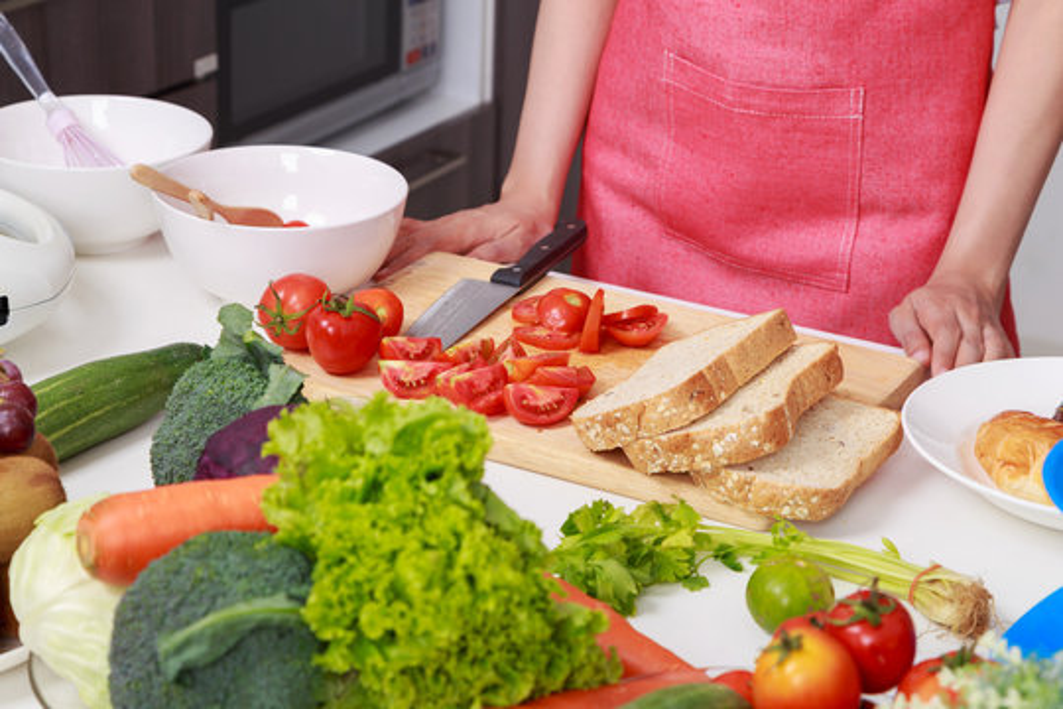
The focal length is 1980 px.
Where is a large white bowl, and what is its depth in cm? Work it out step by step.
Location: (294, 193)
Endpoints: (162, 227), (404, 207)
Size in pixels = sqrt((404 - 162)^2 + (227 - 207)^2) = 243 px
True size ≈ 17.7 cm
Depth = focal length * true size / size in pixels = 1980 * 17.7 / 243 = 144.2 cm
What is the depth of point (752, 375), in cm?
130.4
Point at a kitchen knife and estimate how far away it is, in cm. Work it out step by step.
Location: (495, 288)
Endpoints: (408, 335), (585, 229)
Size in pixels = sqrt((585 - 408)^2 + (335 - 229)^2) = 206 px
True size ≈ 15.1 cm
Depth = focal length * true size / size in pixels = 1980 * 15.1 / 206 = 145.1 cm
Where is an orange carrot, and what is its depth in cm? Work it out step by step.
Location: (164, 522)
Endpoints: (77, 550), (272, 483)
Size in pixels = sqrt((272 - 77)^2 + (550 - 483)^2) = 206 px
True size ≈ 9.9 cm
Depth = focal length * true size / size in pixels = 1980 * 9.9 / 206 = 95.2 cm
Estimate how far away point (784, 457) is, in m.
1.240
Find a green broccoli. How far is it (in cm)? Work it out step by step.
Location: (219, 394)
Endpoints: (152, 477), (266, 341)
Size in pixels = sqrt((266 - 152)^2 + (477 - 341)^2) = 177 px
True size ≈ 9.9 cm
Depth = focal length * true size / size in pixels = 1980 * 9.9 / 177 = 110.7 cm
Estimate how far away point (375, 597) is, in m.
0.892
